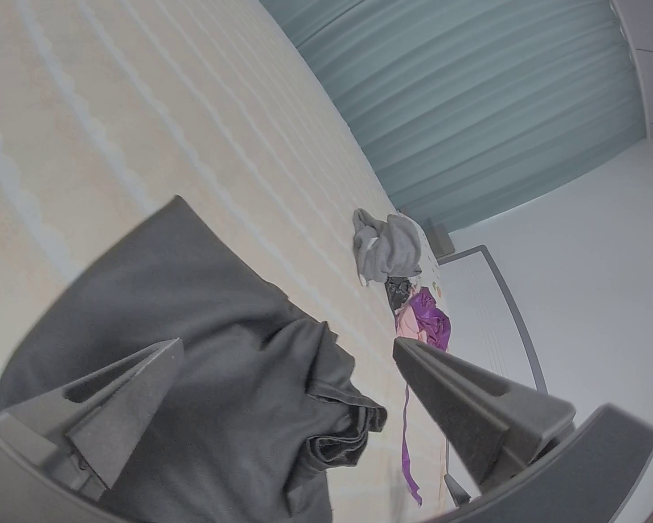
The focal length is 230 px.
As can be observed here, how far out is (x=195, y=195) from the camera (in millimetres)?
183

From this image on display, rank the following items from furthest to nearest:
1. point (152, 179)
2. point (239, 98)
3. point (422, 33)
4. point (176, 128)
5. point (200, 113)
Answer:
1. point (422, 33)
2. point (239, 98)
3. point (200, 113)
4. point (176, 128)
5. point (152, 179)

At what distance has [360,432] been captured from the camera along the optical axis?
224mm

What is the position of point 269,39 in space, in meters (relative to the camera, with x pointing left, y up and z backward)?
(0.166, 0.750, -0.554)

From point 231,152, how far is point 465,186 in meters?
1.722

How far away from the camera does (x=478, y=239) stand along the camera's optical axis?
59.95 inches

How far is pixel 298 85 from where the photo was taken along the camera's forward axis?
1.978 feet

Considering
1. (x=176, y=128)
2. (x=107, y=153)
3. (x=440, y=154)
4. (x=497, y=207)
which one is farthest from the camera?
(x=497, y=207)

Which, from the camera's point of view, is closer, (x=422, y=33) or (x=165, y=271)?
(x=165, y=271)

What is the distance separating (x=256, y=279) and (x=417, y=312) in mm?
523

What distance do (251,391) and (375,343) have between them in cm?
32.8

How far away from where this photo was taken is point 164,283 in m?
0.132

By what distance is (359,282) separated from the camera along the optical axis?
46.9 cm

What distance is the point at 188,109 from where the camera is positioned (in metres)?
0.195

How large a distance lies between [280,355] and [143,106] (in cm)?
27.1

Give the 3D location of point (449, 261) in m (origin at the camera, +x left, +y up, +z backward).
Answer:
(-0.831, -0.013, -1.502)

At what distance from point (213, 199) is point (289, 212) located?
0.432ft

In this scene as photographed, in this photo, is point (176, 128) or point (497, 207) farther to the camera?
point (497, 207)

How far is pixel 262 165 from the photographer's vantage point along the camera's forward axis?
0.292 meters

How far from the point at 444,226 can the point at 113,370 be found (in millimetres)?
1980

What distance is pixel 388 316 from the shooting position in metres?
0.572

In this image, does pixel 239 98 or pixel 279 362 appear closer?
pixel 279 362

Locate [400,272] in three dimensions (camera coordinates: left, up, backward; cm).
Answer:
(-19.3, -3.2, -60.7)
